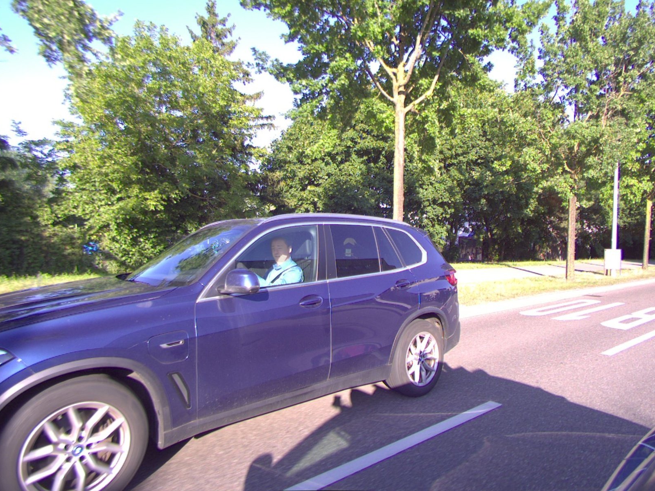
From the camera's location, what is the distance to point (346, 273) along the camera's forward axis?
3.57 m

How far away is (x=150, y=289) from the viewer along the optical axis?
2.81 metres

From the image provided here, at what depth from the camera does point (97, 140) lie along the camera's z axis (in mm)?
17745

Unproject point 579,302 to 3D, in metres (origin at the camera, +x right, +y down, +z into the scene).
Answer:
(6.42, 1.39, 10.43)

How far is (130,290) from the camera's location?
2.85m

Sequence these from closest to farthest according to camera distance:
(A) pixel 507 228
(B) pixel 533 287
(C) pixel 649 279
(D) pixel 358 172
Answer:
(B) pixel 533 287
(C) pixel 649 279
(D) pixel 358 172
(A) pixel 507 228

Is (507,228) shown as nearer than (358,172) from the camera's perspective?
No

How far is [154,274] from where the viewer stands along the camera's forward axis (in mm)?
3592

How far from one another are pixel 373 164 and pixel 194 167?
11261 millimetres

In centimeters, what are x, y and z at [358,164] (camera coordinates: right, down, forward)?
(180, -449, 2336)

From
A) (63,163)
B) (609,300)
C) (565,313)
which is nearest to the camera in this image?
(565,313)

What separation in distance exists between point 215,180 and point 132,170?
368cm

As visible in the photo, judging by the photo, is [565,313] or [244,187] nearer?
[565,313]

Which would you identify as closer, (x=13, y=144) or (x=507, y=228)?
(x=13, y=144)

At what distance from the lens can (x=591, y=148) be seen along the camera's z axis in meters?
15.2

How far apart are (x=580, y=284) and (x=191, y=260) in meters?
13.2

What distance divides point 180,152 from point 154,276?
1531 centimetres

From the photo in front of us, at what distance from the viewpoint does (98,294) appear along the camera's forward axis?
289cm

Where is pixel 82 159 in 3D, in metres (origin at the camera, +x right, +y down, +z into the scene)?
(-9.35, -3.16, 15.37)

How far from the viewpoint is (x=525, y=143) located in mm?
17882

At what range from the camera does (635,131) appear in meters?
18.6

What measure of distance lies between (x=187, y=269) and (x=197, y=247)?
241 mm

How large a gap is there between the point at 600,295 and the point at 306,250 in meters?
11.6
